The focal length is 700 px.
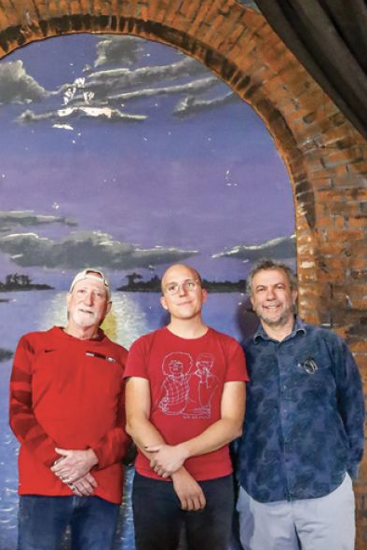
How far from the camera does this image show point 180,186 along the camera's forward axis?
3.32 metres

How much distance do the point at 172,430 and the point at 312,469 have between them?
0.54 metres

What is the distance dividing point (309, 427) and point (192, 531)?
59cm

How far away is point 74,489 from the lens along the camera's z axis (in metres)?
2.51

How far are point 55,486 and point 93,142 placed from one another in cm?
164

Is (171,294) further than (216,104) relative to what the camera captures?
No

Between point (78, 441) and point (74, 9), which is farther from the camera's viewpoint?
point (74, 9)

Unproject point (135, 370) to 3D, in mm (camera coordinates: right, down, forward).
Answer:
(-182, 363, 2608)

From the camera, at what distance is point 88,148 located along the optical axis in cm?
334

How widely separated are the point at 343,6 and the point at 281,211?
0.90m

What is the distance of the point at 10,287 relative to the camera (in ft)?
10.6

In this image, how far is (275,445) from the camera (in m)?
2.60

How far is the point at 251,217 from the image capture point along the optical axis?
3297mm

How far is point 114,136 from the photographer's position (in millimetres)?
3348

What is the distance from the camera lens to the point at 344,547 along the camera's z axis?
8.36 feet

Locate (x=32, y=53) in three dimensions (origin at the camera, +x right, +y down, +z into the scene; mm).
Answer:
(-726, -1052, 3388)

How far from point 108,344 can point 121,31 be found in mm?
1568

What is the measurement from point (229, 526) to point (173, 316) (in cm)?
82

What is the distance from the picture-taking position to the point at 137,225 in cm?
329

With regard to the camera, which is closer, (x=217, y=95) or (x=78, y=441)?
(x=78, y=441)

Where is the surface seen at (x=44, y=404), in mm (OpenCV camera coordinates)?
(-532, 494, 2619)
